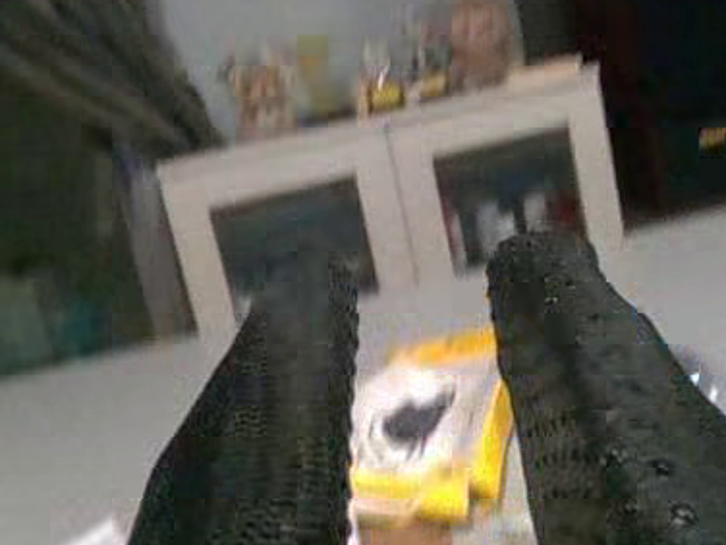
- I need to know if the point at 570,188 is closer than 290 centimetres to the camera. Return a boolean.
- True
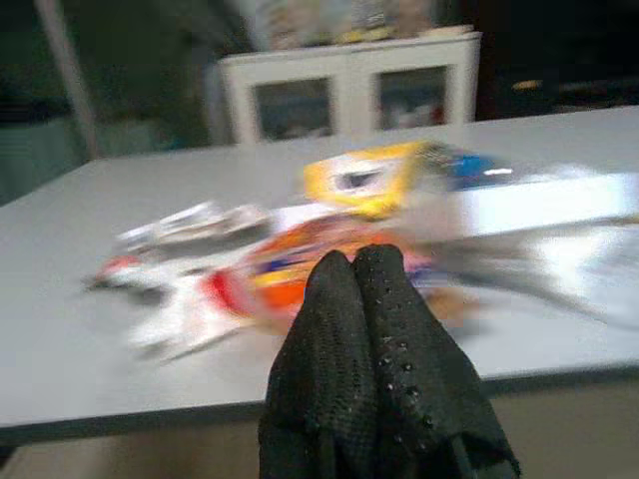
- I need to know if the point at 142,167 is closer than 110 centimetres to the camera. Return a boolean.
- True
